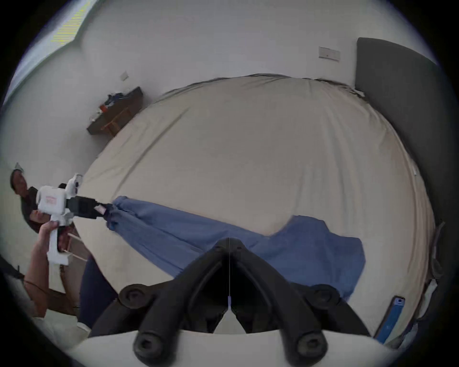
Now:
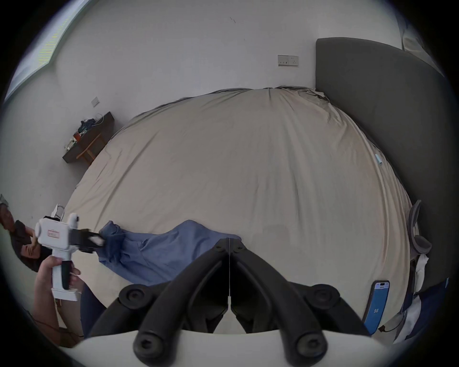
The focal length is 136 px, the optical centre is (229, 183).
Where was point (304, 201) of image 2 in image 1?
[348, 199]
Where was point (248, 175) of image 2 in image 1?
[292, 161]
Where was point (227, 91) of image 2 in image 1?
[264, 76]
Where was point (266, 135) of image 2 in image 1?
[309, 124]
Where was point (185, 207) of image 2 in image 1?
[218, 187]
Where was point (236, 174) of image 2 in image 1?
[278, 158]
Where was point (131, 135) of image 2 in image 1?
[160, 110]
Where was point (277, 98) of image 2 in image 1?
[318, 90]
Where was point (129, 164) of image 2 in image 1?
[156, 136]
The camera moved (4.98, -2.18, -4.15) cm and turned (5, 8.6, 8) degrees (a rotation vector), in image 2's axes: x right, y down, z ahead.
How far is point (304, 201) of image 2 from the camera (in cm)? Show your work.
Match in image 1: (348, 199)
Lens distortion: too large to triangulate
Depth by eye ≈ 31.2 cm
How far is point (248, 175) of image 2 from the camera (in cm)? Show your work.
Match in image 1: (292, 161)
Lens distortion: too large to triangulate
Depth by eye ≈ 39.4 cm
